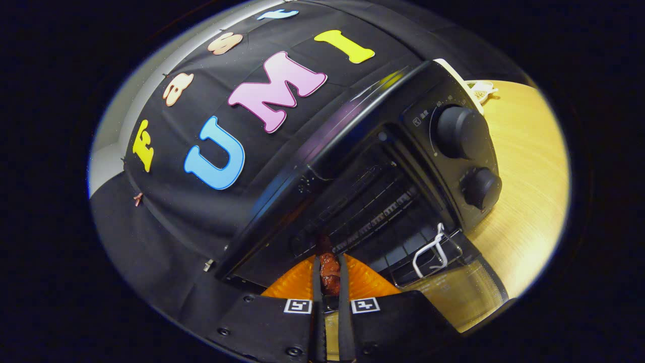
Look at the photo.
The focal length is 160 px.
### Let me know the depth of the point at (221, 123). A rough figure will do. Tell me briefly.
Approximately 55 cm.

### I'm trying to tell which is farther from the camera, the point at (446, 174) or the point at (216, 248). Answer in a sentence.
The point at (216, 248) lies farther out.

### what depth is the point at (308, 291) at
A rough figure will do. Answer in a sentence.
Its depth is about 8 cm.

### is the camera less than 5 cm away from the point at (320, 182)
Return a boolean.
False

### Quick one: depth of the point at (423, 138)? A rough figure will do. Tell me briefly.
Estimated at 7 cm.

### How far from the camera would you say the point at (324, 161) is? A rough figure will do. Answer in a sentence.
I'd estimate 7 cm.

